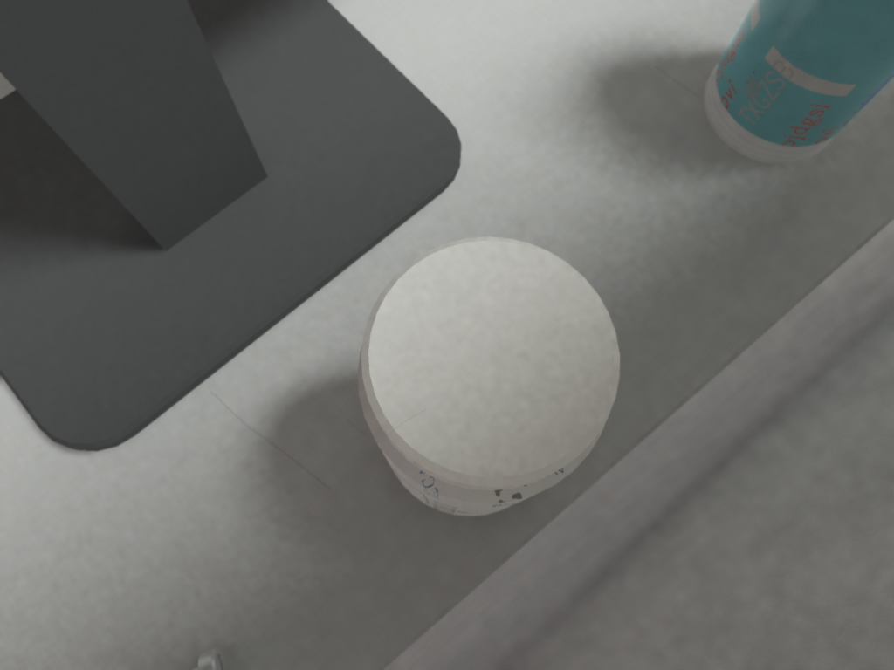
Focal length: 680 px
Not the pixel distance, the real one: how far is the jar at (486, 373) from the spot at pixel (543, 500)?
About 127 mm.
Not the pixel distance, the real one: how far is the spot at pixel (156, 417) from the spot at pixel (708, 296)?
About 242 mm.
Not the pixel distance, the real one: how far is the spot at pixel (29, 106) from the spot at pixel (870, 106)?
About 401 mm.
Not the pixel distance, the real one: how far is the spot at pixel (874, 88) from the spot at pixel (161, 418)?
About 320 mm.
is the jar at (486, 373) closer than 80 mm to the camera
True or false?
False.
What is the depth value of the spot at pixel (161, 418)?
About 281 mm.
